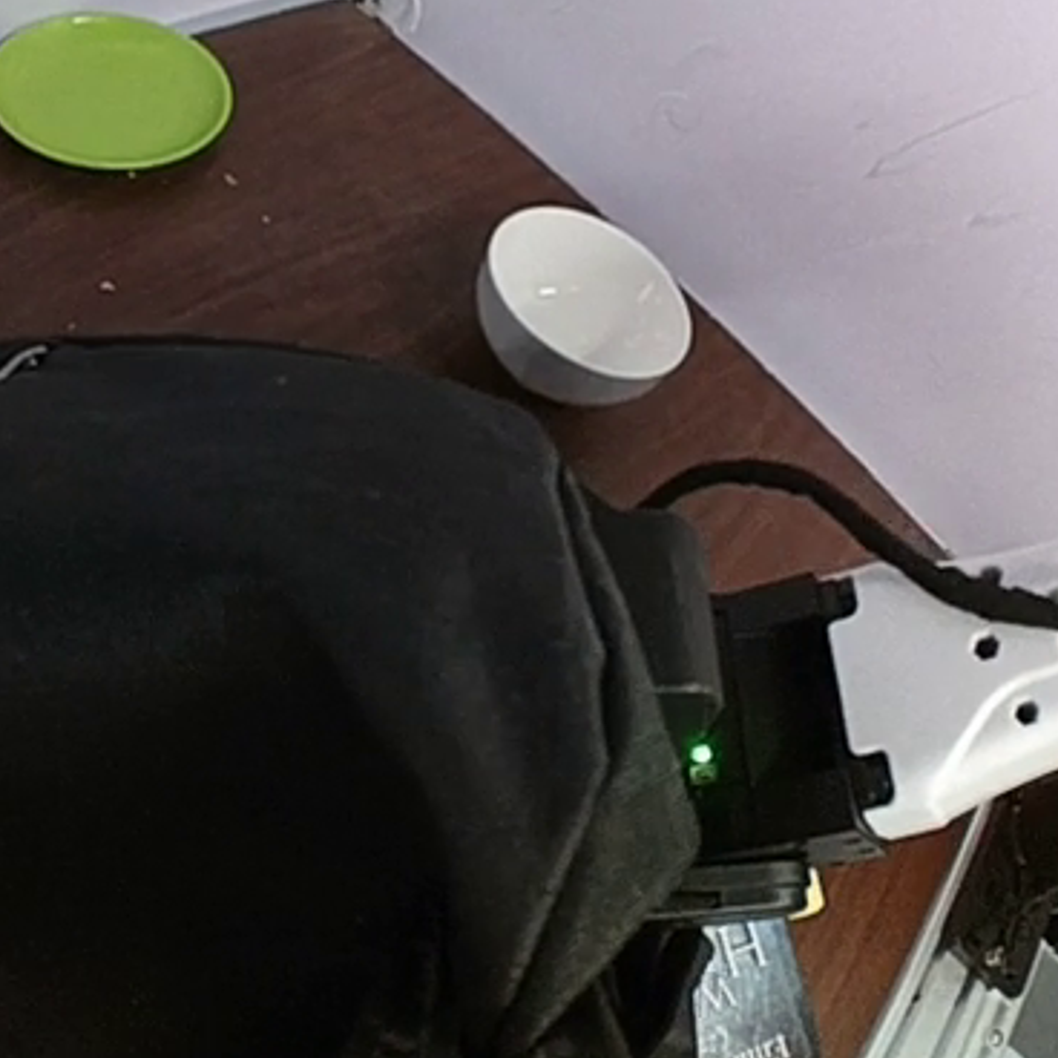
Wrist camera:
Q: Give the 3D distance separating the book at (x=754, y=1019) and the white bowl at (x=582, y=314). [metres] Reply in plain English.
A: The book at (x=754, y=1019) and the white bowl at (x=582, y=314) are 0.37 metres apart.
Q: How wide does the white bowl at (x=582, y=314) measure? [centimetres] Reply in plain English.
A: To grasp the white bowl at (x=582, y=314), the gripper must open about 12 centimetres.
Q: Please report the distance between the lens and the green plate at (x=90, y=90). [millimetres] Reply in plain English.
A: In camera coordinates, the green plate at (x=90, y=90) has a depth of 527 millimetres.
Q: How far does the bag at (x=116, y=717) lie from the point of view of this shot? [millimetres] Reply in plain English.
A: Relative to the camera, the bag at (x=116, y=717) sits at a depth of 106 millimetres.
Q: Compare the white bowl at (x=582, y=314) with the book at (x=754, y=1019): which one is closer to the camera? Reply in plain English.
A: Comparing the white bowl at (x=582, y=314) with the book at (x=754, y=1019), the nearer to the camera is the book.
